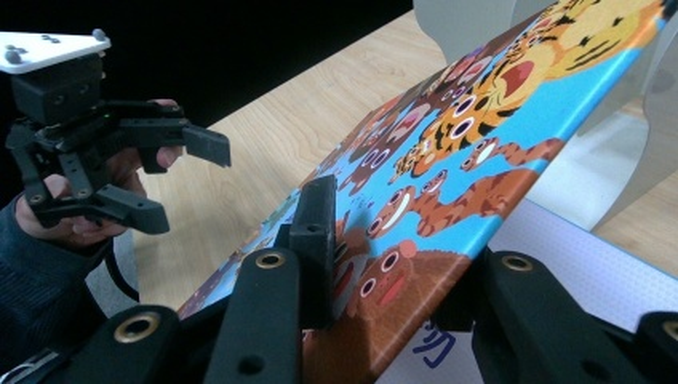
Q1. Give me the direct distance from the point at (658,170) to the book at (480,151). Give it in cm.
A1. Close to 24.3 cm.

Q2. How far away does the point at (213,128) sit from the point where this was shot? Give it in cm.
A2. Depth: 53.4 cm.

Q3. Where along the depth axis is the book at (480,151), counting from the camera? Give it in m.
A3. 0.085 m.

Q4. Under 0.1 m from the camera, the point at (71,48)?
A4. No

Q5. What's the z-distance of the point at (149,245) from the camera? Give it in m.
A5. I'd say 0.392 m.

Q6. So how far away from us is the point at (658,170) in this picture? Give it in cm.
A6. Close to 24.0 cm.

